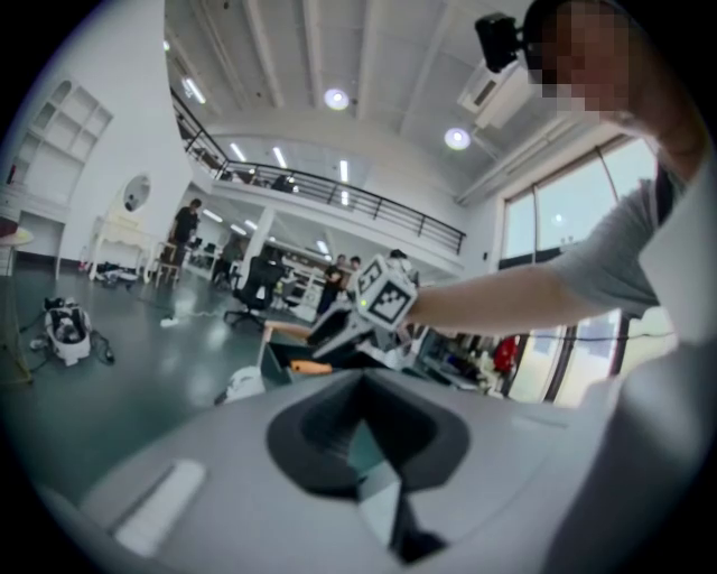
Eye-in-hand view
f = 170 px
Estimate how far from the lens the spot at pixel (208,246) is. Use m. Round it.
Close to 6.0 m.
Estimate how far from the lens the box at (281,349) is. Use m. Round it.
Close to 0.3 m.
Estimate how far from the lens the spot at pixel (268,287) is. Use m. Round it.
Close to 2.1 m.
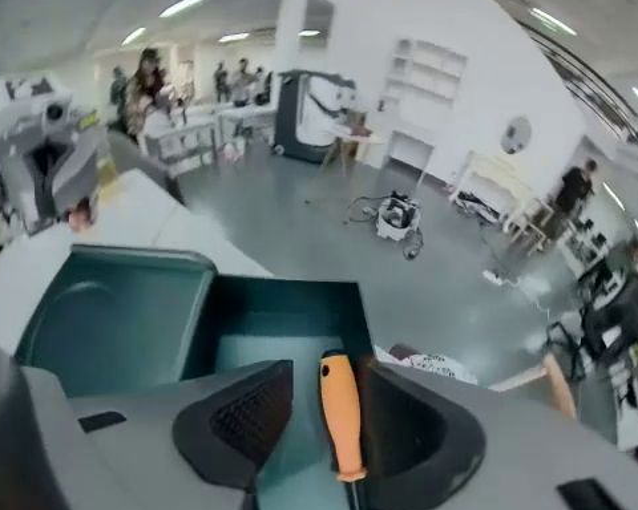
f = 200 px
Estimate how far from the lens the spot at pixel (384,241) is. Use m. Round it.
Close to 1.5 m.
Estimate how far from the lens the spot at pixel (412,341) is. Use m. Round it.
Close to 1.0 m.
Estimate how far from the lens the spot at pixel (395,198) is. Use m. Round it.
Close to 1.7 m.
